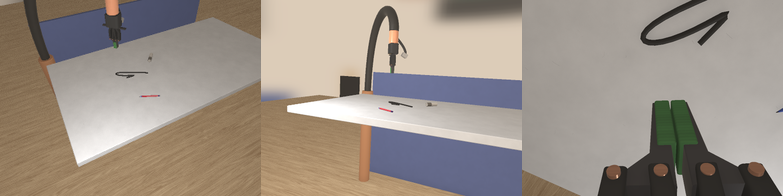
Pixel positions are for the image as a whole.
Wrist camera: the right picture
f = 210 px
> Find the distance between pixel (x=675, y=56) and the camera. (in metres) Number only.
0.270
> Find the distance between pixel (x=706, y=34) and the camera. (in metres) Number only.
0.251
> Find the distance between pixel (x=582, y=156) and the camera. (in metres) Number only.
0.357
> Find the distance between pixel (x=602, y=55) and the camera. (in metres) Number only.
0.269
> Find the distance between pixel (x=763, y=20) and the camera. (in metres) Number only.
0.250
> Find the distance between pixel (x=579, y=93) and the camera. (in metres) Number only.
0.297
